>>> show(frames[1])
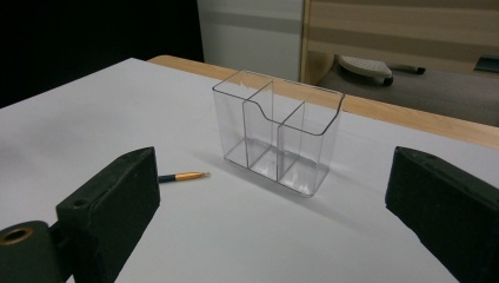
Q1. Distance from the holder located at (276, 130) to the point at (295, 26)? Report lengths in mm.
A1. 1329

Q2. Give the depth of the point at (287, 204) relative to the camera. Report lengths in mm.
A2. 272

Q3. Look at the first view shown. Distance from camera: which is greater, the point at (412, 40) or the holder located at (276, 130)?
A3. point at (412, 40)

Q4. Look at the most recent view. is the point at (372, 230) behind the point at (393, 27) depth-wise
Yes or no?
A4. no

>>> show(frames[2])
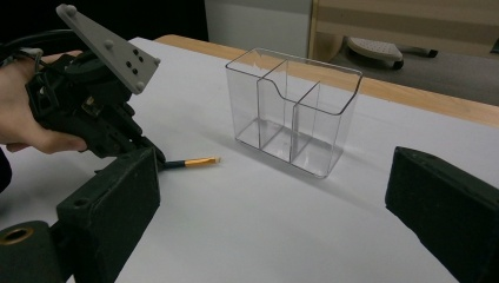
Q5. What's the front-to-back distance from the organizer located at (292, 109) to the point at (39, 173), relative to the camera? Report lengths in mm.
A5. 64

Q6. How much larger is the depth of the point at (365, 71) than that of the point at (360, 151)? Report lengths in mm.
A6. 1380

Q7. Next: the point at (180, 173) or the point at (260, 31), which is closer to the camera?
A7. point at (180, 173)

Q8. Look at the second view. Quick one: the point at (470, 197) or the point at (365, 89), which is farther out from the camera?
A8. point at (365, 89)

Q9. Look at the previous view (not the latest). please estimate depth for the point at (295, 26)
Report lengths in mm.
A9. 1402

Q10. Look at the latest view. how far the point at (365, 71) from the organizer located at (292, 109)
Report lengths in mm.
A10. 1669

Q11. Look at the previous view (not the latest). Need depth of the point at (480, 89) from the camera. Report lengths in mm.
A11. 1614

